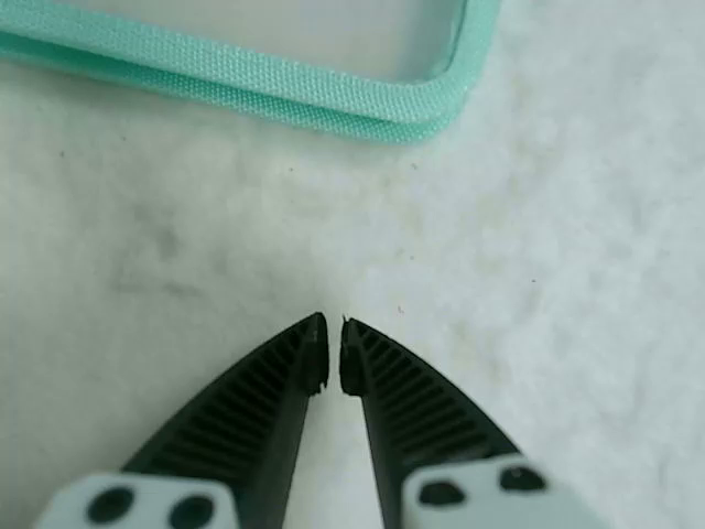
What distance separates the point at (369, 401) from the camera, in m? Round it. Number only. 0.11
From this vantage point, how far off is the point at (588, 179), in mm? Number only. 181
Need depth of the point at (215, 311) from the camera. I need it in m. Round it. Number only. 0.16
